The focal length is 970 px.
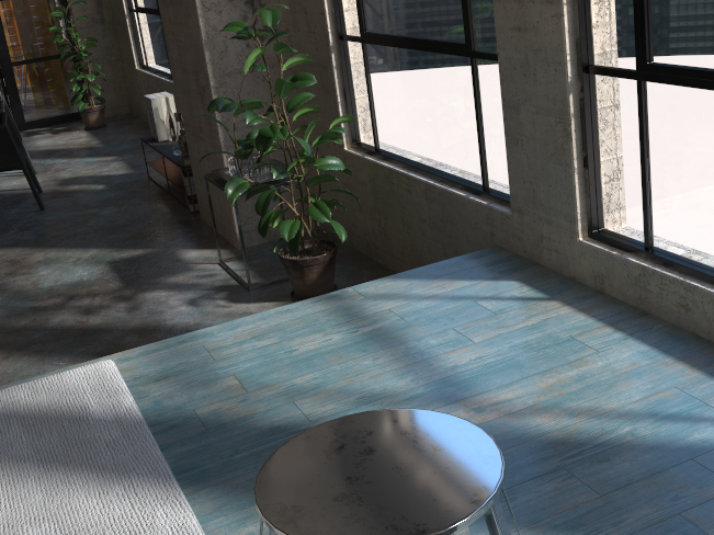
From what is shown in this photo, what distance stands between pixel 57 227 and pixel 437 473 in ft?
19.8

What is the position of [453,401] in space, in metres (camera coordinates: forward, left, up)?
(2.97, -0.29, -0.41)

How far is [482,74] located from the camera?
413 cm

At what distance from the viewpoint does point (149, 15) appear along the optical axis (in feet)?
32.4

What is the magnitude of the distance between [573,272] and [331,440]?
209 cm

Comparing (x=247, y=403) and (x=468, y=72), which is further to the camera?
(x=468, y=72)

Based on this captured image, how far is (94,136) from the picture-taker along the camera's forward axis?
10647 millimetres

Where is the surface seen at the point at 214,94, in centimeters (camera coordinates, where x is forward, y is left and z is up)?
(582, 86, 104)

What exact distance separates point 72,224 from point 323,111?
250cm

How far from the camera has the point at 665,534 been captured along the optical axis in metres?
2.25

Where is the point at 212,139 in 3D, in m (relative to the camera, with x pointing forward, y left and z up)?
(6.07, 0.91, 0.80)

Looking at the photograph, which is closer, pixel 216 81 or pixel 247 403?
pixel 247 403

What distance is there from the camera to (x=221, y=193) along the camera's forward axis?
6210mm

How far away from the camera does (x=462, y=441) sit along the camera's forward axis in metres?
1.82

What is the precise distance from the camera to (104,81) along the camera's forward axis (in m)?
11.7

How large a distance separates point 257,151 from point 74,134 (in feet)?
20.1

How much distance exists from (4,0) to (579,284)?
9.52 meters

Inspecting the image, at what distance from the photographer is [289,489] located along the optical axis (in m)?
1.74

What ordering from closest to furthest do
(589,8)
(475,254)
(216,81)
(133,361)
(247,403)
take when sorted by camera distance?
1. (247,403)
2. (589,8)
3. (133,361)
4. (475,254)
5. (216,81)

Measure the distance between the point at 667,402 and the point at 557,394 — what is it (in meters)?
0.31

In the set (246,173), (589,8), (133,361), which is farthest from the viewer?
(246,173)

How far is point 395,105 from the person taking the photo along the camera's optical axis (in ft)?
16.4

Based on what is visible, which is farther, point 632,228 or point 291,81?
point 291,81
